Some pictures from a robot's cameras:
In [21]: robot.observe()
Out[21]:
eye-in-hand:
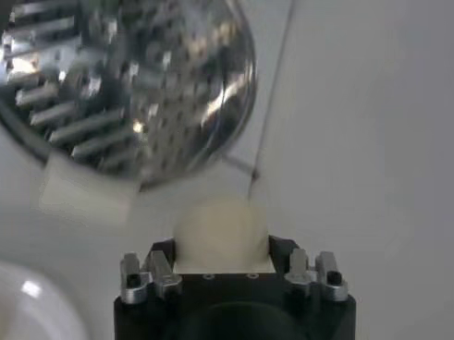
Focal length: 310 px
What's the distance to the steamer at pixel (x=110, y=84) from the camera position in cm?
35.1 cm
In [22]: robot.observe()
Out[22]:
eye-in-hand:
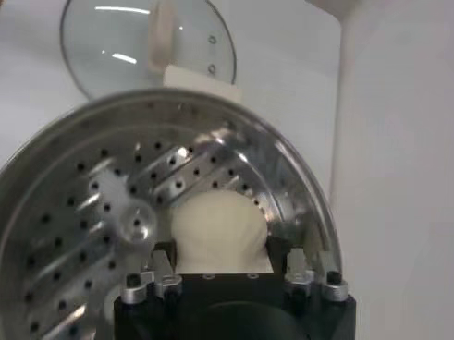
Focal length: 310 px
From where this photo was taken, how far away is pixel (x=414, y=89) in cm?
50.2 cm
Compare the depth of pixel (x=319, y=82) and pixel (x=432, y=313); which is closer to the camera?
pixel (x=432, y=313)
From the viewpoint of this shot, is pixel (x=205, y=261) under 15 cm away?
no
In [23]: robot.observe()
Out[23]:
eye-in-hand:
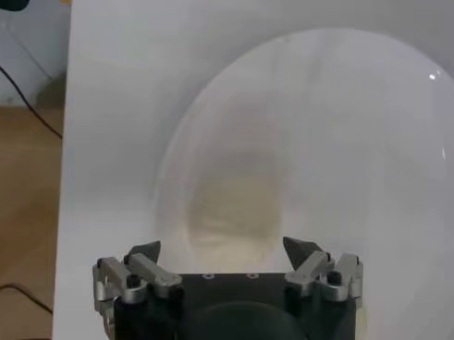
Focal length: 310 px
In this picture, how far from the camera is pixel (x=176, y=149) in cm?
24.2 cm
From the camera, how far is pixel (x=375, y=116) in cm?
28.3 cm
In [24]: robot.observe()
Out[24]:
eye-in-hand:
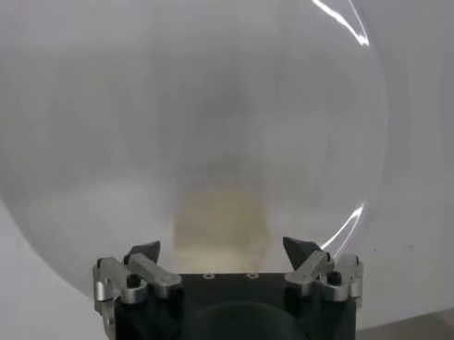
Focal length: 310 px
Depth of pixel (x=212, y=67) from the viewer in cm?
25.1 cm
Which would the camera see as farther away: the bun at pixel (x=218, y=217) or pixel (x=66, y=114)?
the bun at pixel (x=218, y=217)
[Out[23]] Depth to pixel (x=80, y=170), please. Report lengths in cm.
25.3 cm
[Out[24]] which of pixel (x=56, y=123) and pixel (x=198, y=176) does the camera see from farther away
pixel (x=198, y=176)
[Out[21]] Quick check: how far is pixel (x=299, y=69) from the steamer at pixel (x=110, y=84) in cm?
44.3 cm
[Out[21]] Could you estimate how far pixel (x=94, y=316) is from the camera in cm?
43.5 cm
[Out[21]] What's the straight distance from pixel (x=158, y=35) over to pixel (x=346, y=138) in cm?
32.4 cm
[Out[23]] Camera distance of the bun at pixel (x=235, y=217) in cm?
26.8 cm
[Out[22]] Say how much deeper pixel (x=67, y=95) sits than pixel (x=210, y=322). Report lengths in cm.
29.6 cm
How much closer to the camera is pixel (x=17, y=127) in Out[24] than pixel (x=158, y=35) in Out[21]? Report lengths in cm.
18.7 cm
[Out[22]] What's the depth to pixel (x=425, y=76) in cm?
49.2 cm
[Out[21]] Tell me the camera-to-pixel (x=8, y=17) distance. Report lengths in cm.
30.1 cm
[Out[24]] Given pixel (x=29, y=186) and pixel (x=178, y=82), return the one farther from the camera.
pixel (x=178, y=82)
